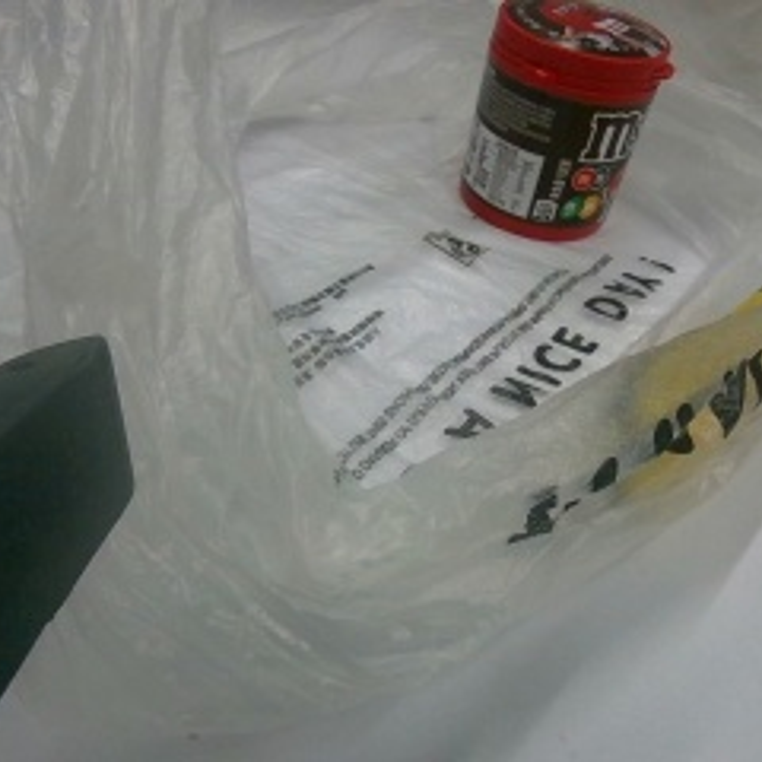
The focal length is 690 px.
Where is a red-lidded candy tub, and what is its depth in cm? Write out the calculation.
Location: (563, 122)
Opposite edges: (478, 99), (635, 139)
Size in the image = √((635 - 478)² + (139 - 99)²) = 162 px
Real size ≈ 6.0 cm
Distance = focal length × real size / size in the image = 690 × 6.0 / 162 = 25.6 cm
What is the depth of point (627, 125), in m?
0.248
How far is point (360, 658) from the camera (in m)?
0.119
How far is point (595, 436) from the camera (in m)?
0.155
